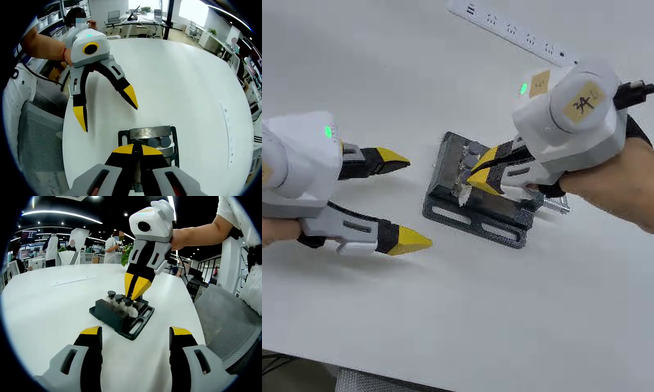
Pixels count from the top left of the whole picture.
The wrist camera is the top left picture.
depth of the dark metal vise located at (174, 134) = 18.8cm
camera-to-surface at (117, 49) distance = 35.3cm
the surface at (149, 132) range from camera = 15.6cm
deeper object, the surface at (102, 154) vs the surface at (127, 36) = The surface at (127, 36)
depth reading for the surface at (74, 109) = 12.8cm
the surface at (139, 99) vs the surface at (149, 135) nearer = The surface at (149, 135)
